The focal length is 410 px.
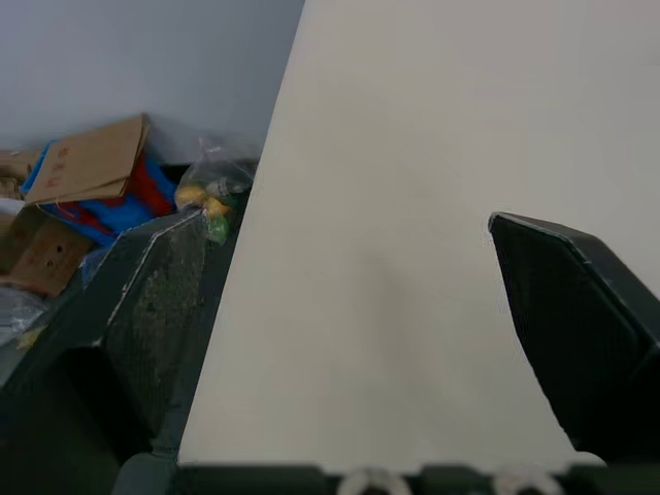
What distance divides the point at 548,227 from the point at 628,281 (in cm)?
2.0

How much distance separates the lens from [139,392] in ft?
0.206

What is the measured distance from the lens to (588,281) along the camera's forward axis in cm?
6.5

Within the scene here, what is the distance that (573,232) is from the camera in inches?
2.94

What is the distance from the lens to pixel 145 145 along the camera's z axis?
1016 millimetres

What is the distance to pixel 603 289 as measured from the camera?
0.063m

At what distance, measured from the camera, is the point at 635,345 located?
57 millimetres

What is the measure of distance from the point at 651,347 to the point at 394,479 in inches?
1.58

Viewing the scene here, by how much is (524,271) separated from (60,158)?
4.008 ft

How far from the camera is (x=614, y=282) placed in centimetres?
6.3

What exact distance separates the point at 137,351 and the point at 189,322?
0.021 metres

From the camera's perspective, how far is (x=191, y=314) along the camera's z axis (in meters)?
0.086

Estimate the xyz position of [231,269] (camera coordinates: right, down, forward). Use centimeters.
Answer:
(-6.3, 1.5, 25.5)

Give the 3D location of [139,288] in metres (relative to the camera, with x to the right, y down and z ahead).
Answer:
(-0.030, 0.007, 0.064)

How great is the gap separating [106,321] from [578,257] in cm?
7.5

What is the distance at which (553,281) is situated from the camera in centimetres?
7.4

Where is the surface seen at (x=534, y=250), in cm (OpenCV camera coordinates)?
(4.1, 0.1, 8.1)

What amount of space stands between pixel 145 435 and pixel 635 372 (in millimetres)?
76
